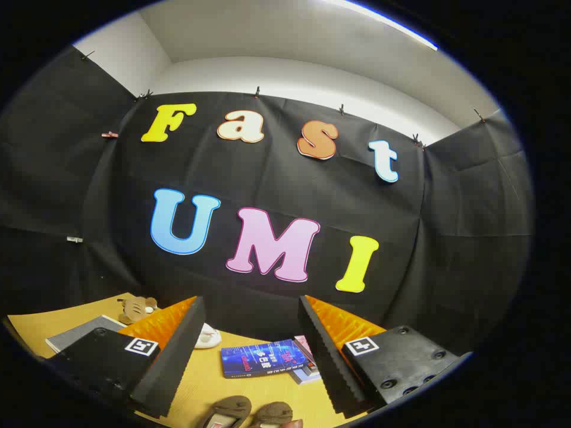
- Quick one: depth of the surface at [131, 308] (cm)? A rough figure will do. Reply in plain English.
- It's 52 centimeters away.
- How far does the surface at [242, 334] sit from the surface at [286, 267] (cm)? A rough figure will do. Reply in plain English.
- My estimate is 46 centimeters.
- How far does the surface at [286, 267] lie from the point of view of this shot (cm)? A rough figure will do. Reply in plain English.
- Roughly 83 centimeters.
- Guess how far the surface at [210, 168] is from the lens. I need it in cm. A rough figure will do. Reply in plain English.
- Maybe 87 centimeters.
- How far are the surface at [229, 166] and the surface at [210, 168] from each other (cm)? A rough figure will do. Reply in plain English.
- Estimated: 9 centimeters.
